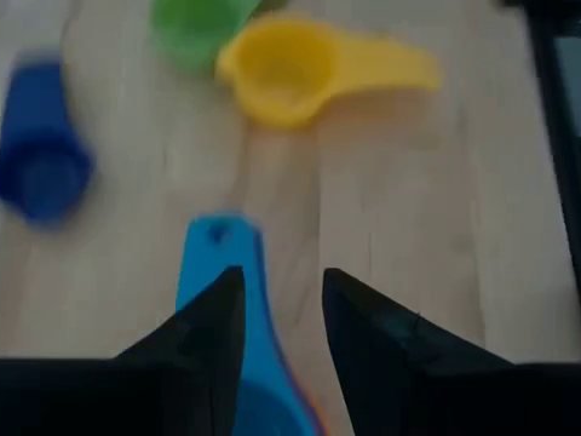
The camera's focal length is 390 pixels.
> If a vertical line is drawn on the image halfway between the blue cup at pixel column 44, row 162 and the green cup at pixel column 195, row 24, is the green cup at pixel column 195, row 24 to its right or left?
right
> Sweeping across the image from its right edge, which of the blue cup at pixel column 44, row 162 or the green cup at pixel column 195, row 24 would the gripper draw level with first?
the green cup
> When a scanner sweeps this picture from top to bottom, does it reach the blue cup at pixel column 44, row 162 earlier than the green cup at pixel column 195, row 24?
no
